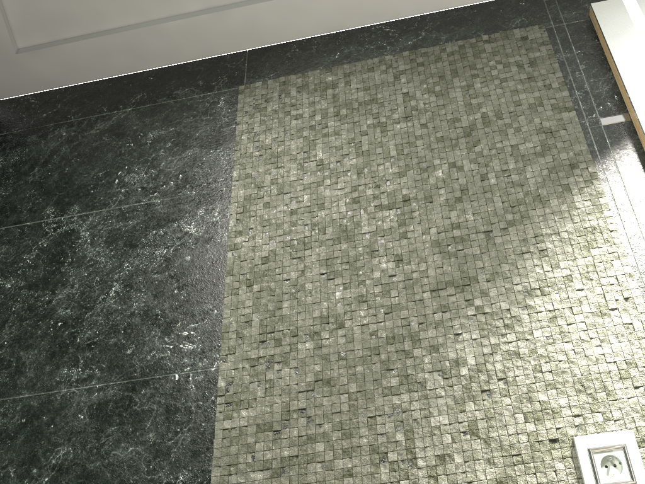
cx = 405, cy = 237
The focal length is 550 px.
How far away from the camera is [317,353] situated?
1.35 metres

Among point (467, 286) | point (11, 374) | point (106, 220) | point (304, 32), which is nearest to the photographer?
point (467, 286)

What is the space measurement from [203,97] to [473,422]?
140 cm

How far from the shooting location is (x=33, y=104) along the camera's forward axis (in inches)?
79.8

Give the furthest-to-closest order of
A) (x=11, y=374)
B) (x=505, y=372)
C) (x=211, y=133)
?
(x=211, y=133)
(x=11, y=374)
(x=505, y=372)

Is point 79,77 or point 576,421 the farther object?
point 79,77

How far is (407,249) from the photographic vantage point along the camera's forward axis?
1459 mm

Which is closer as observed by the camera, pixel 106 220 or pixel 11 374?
pixel 11 374

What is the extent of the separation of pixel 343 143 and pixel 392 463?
0.93 m

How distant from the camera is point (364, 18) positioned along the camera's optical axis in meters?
1.92

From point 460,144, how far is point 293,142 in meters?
0.52

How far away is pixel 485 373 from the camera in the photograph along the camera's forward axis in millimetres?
1261

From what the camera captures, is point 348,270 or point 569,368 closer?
point 569,368

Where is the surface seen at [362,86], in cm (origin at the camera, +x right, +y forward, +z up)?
(-14, 179, 49)

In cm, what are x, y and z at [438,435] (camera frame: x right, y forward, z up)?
(7, 121, -43)

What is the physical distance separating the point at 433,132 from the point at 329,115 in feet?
1.15

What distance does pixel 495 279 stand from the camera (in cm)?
138

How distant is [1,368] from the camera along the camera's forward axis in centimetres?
148

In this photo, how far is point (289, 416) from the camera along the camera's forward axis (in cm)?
129

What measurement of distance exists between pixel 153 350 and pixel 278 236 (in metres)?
0.44

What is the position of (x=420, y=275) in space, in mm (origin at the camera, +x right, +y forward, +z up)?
(39, 1414, -96)

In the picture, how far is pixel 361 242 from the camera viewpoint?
149cm

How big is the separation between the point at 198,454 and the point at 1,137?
1460 millimetres
